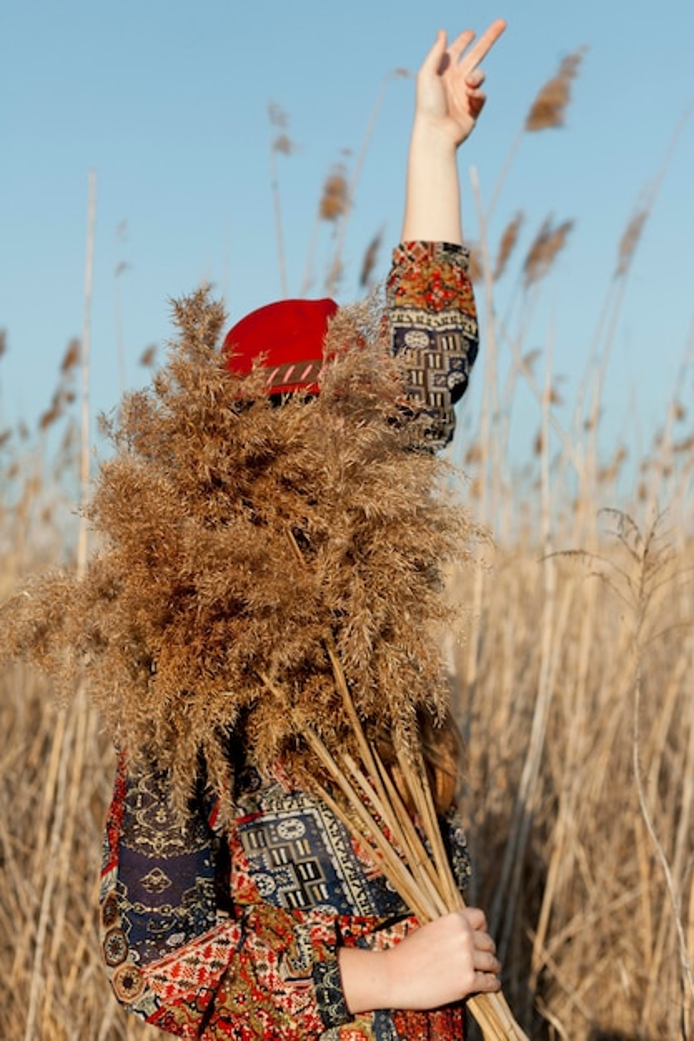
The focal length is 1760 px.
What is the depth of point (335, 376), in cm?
193.7
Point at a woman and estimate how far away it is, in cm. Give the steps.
Pixel: (277, 845)
Opposite edges: (252, 1036), (460, 39)
Apparent span = sqrt((460 - 252)**2 + (1036 - 39)**2) = 1018 px
Actual span ~ 125.0 cm
Depth = focal length * actual span / apparent span = 1760 * 125.0 / 1018 = 216.1 cm
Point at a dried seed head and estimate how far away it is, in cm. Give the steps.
Pixel: (555, 95)
Opposite edges: (535, 130), (583, 47)
Apparent span = sqrt((583 - 535)**2 + (130 - 47)**2) = 96 px
Actual span ~ 20.3 cm
Depth = focal length * actual span / apparent span = 1760 * 20.3 / 96 = 372.2 cm
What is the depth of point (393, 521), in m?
1.956
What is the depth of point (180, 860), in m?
2.102
